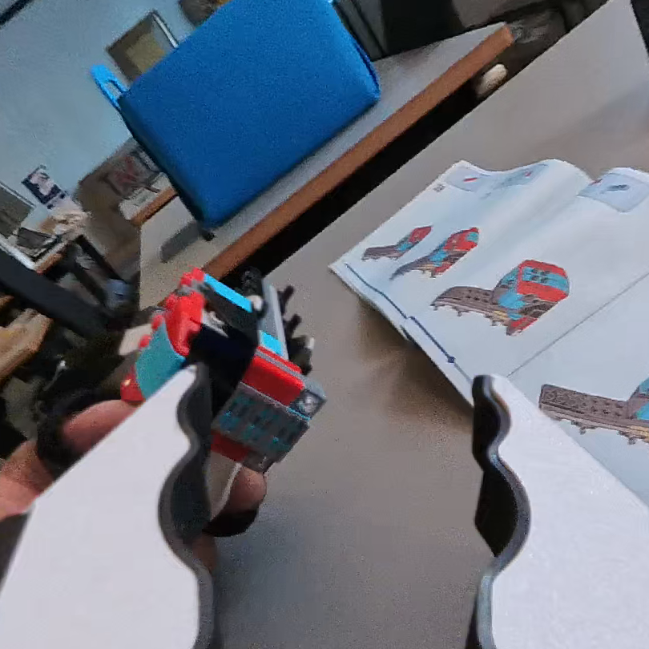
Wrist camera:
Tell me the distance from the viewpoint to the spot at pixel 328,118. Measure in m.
1.24 m

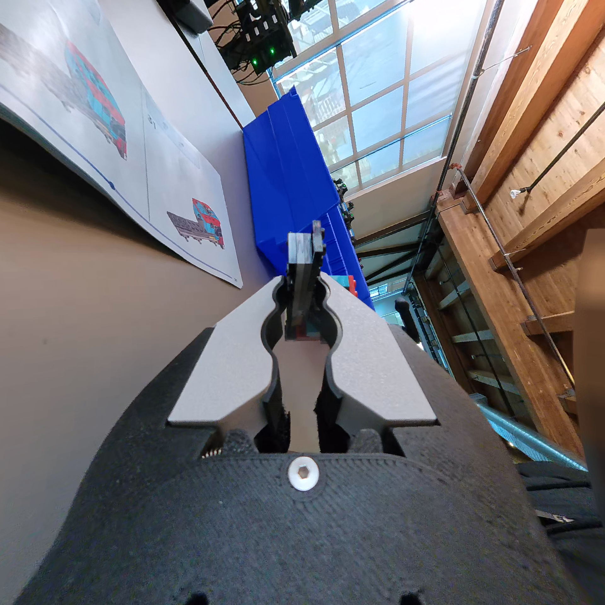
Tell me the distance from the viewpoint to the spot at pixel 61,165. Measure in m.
0.11 m

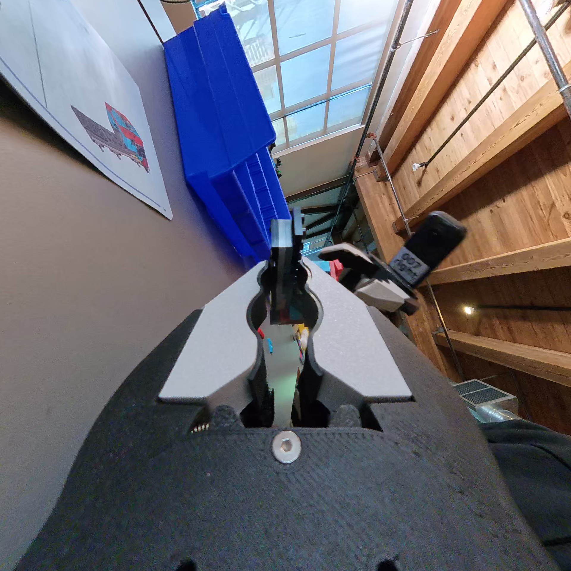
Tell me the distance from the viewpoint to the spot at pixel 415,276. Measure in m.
0.29 m

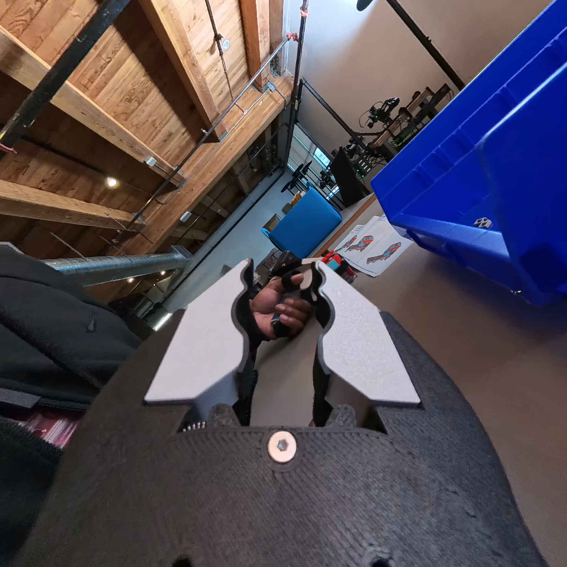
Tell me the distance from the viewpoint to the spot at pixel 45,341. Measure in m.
0.24 m

